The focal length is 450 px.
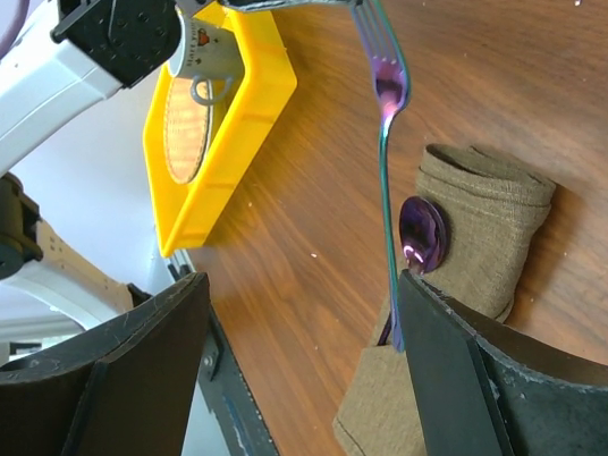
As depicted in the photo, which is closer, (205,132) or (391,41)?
(391,41)

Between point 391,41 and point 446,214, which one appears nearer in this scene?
point 391,41

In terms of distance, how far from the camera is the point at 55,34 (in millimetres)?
276

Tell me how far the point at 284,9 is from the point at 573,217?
0.38 m

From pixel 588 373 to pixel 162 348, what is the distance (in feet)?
0.27

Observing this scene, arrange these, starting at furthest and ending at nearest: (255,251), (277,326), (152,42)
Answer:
(255,251) > (277,326) > (152,42)

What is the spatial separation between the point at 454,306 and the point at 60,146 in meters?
0.78

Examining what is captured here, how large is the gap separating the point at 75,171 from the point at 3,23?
247 mm

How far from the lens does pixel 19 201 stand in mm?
423

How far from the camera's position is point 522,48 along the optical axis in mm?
249

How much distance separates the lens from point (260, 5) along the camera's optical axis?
0.645ft

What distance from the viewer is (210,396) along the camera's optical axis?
659 millimetres

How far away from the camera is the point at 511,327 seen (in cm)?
25.6

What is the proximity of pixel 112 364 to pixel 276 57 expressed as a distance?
0.42 m

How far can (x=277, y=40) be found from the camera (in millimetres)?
470

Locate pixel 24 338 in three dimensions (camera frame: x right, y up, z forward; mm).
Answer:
(-529, -209, 838)

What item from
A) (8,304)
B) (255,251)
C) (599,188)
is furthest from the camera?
(8,304)

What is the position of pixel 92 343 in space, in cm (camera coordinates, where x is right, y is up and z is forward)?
(-4.1, -2.2, 8.6)

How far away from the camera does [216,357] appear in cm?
62.7

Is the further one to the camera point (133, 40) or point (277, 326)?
point (277, 326)

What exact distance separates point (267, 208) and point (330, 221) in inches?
5.05

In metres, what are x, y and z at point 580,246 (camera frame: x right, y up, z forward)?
(0.140, -0.010, 0.224)

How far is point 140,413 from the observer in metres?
0.09
